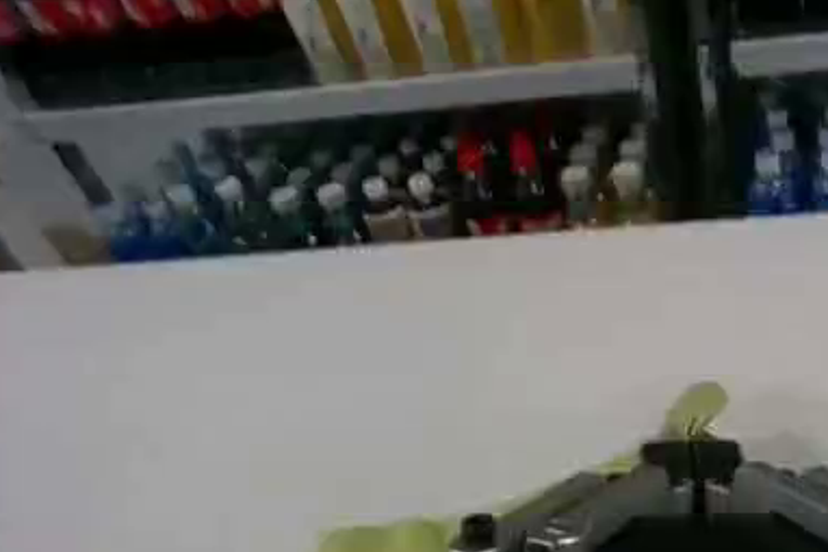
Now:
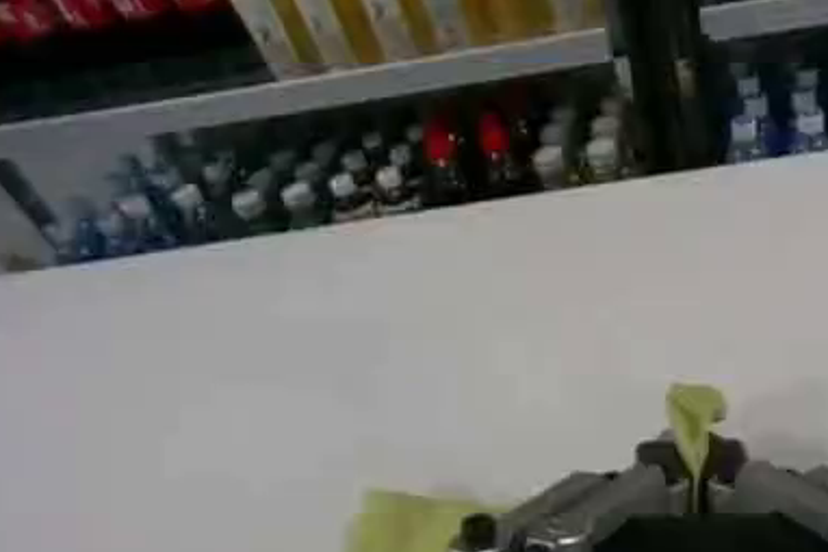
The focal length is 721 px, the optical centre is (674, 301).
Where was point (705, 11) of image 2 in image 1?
[736, 46]
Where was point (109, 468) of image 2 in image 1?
[111, 470]
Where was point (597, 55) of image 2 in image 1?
[626, 81]
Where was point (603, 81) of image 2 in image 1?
[633, 104]
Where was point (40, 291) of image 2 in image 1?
[73, 287]
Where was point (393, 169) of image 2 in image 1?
[424, 177]
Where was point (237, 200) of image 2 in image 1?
[275, 196]
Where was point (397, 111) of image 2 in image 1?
[433, 120]
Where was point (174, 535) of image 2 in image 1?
[160, 543]
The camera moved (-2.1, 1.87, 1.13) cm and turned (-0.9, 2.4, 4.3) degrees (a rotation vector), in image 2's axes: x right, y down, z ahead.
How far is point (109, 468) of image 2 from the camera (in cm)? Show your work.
Same point in image 1: (111, 470)
Lens distortion: too large to triangulate
Depth by eye ≈ 26.9 cm
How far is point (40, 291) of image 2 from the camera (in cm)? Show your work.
Same point in image 1: (73, 287)
Lens distortion: too large to triangulate
Depth by eye ≈ 38.9 cm
